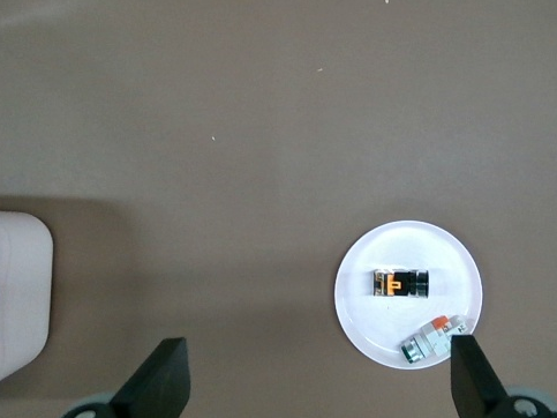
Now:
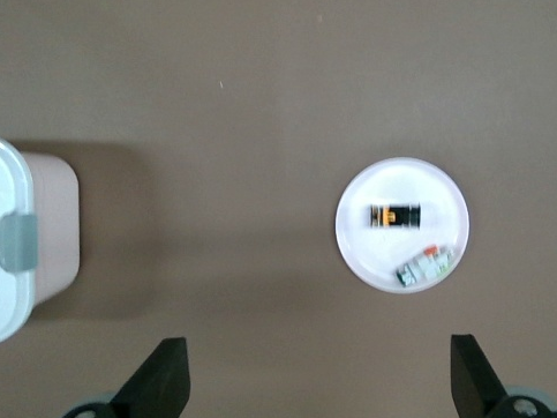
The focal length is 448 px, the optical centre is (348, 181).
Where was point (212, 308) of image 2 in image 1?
[195, 386]
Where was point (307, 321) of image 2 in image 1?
[301, 401]
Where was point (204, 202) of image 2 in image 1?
[191, 265]
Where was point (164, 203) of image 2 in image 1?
[146, 266]
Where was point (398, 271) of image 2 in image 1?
[404, 346]
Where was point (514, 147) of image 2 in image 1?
[529, 208]
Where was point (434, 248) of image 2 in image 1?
[443, 320]
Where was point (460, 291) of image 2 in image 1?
hidden
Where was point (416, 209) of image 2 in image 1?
[424, 276]
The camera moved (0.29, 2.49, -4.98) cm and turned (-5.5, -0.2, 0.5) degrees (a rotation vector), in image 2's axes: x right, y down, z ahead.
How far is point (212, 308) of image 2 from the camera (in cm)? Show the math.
Match in image 1: (195, 386)
Lens distortion: small
With the camera's turn undone = (195, 386) rotated by (5.5, 0.2, -0.5) degrees = (204, 337)
Shift in y = 337 - 308 = 29 px
Pixels from centre = 337 - 181 = 156 px
Depth = (focal length * move down - pixels from centre * move ahead) / shift = (448 * 2.49 - 156 * (-4.98)) / 29 = (1115.52 - (-776.88)) / 29 = 1892.4 / 29 = 65.3 cm
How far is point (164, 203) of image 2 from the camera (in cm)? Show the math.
Match in image 1: (146, 266)
Lens distortion: small
With the camera's turn undone = (146, 266) rotated by (5.5, 0.2, -0.5) degrees = (151, 224)
Shift in y = 224 - 203 = 21 px
Pixels from centre = 224 - 181 = 43 px
Depth = (focal length * move down - pixels from centre * move ahead) / shift = (448 * 2.49 - 43 * (-4.98)) / 21 = (1115.52 - (-214.14)) / 21 = 1329.66 / 21 = 63.3 cm
